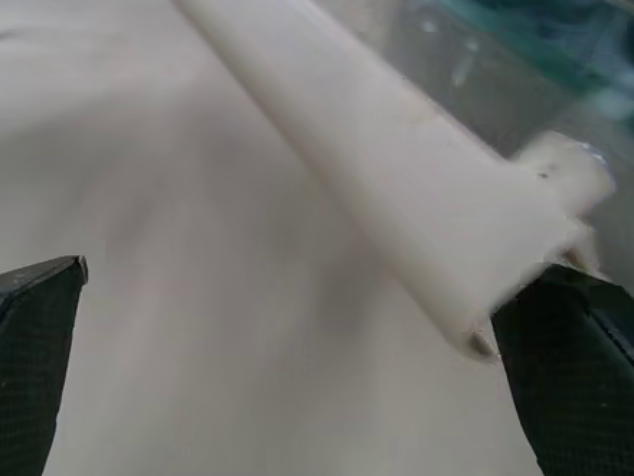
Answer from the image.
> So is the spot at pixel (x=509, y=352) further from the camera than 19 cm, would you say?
No
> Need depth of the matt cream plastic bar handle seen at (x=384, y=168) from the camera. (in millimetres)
92 mm
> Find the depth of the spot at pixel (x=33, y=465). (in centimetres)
7.2 cm
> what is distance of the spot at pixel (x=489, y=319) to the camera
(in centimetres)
9.0 cm
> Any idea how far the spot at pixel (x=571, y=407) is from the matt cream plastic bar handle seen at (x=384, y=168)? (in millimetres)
42 mm
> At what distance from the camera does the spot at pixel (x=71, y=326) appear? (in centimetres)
8.8 cm
